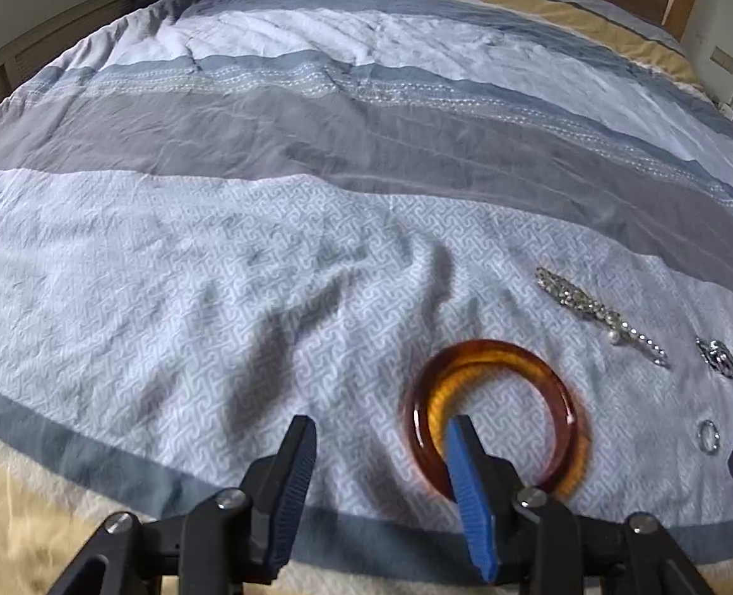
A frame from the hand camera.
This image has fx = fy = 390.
Input: Which is the closer of the two, the point at (193, 117) or the point at (354, 481)? Tell me briefly.
Output: The point at (354, 481), by the look of it.
Input: i need the depth for the point at (353, 100)
Answer in a sentence.
Output: It's 31.7 cm away.
Input: How far is the point at (401, 493) from where the picture was taken? Tell me briefly.
Output: 13.2 cm.
Input: Looking at this photo, is the point at (153, 335) or the point at (173, 428) farther from where the picture was taken? Answer in a sentence.
Output: The point at (153, 335) sits farther back.
Input: Find the distance between the point at (485, 148) and the camera. Tell me briefly.
Output: About 27.8 cm.
